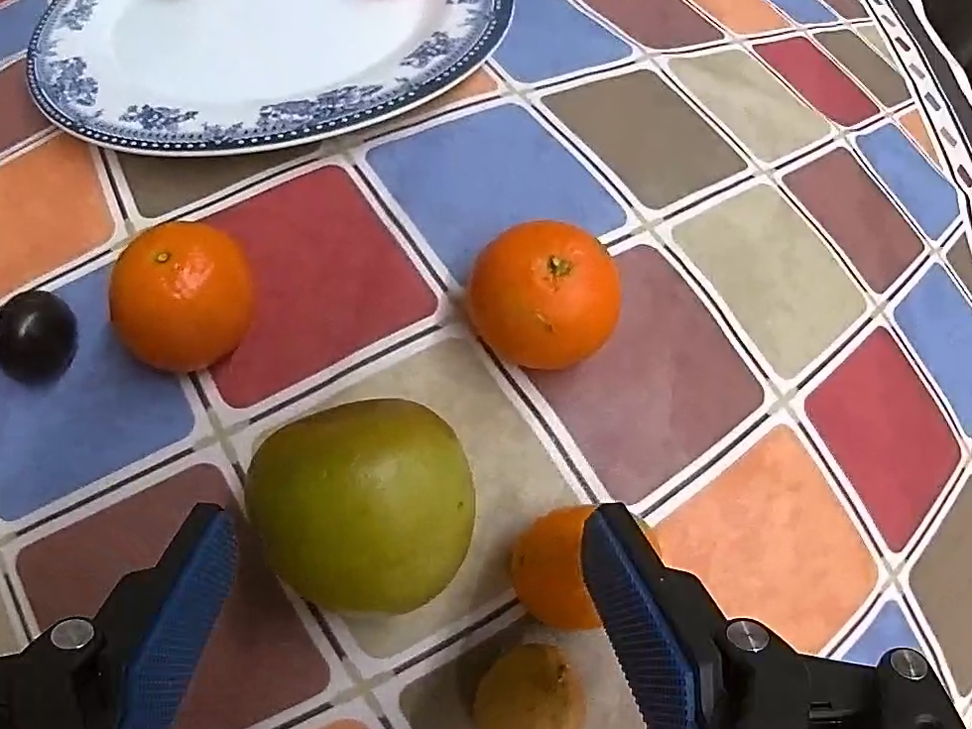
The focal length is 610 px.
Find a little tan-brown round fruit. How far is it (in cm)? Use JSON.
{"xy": [529, 712], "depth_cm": 11.0}
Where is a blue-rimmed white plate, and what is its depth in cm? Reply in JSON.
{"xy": [292, 45], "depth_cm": 22.4}
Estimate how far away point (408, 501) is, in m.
0.108
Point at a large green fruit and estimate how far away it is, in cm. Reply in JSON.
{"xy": [358, 497], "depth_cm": 10.7}
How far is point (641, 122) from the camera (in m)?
0.220
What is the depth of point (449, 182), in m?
0.198
